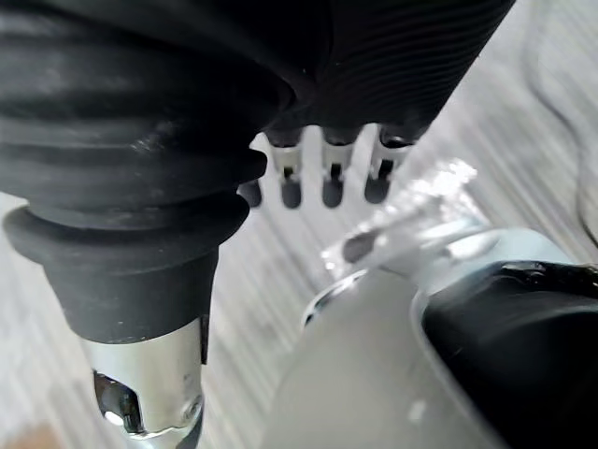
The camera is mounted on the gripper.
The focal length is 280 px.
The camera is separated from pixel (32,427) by 31.4 inches.
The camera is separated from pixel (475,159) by 20.8 inches.
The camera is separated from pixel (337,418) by 4.7 inches.
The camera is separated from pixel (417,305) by 5.5 inches.
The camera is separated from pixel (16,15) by 1.5 inches.
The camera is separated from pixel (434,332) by 4.9 inches.
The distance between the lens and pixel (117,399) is 2.9 inches.
